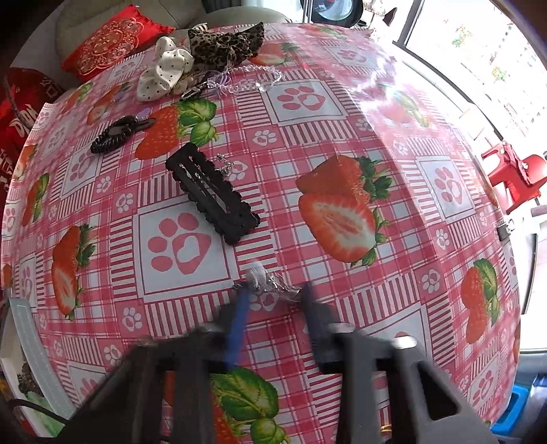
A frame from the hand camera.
### What's the 3D distance pixel (117, 280) to pixel (170, 322)?
Approximately 2.2 inches

### What distance separates pixel (223, 235) from pixel (377, 254)?
Approximately 4.2 inches

### Give me the depth of pixel (170, 322).
Approximately 4.7 inches

### What's the distance from my viewpoint to pixel (377, 254)?
Approximately 5.4 inches

### camera to pixel (223, 235) distance pls
Approximately 5.4 inches

### Quick check: how far is pixel (337, 311) from pixel (272, 359)?
Approximately 2.0 inches

